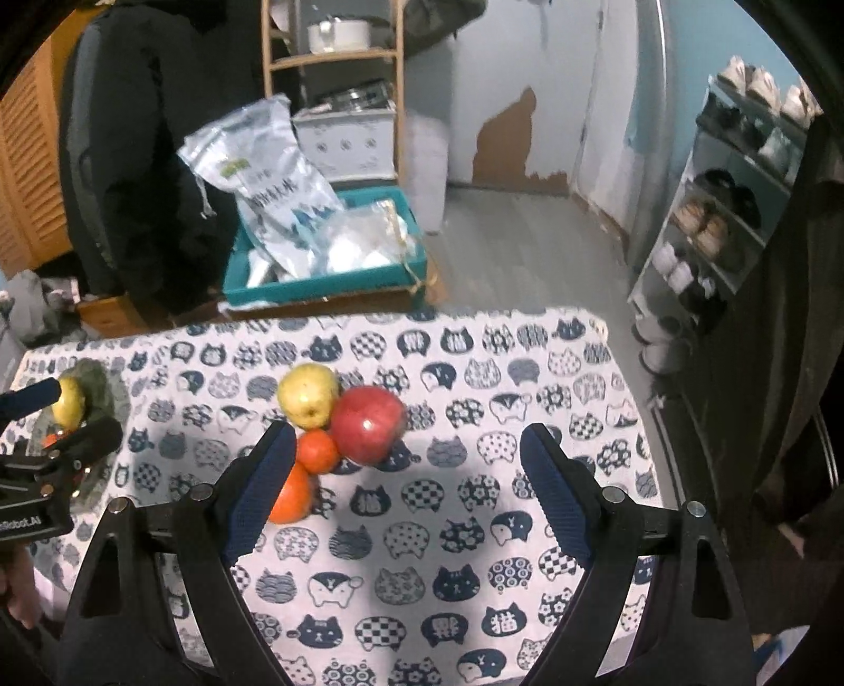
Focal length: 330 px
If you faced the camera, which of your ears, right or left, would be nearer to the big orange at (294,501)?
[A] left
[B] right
B
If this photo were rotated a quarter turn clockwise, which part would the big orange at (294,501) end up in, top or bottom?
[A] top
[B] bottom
A
